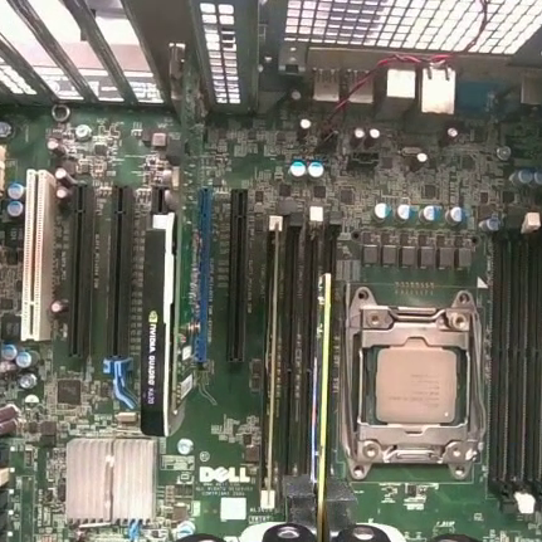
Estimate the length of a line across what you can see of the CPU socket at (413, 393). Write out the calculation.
True size ≈ 8.3 cm
Edges: (413, 307), (413, 463)
Apparent size = 463 - 307 = 156 px
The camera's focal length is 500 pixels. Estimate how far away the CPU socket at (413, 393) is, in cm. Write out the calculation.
Distance = focal length · true size / apparent size = 500 · 8.3 / 156 = 26.6 cm
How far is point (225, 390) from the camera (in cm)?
26.6
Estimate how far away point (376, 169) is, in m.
0.272
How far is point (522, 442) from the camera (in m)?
0.273
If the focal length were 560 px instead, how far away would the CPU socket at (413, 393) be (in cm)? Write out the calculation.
Distance = focal length · true size / apparent size = 560 · 8.3 / 156 = 29.8 cm
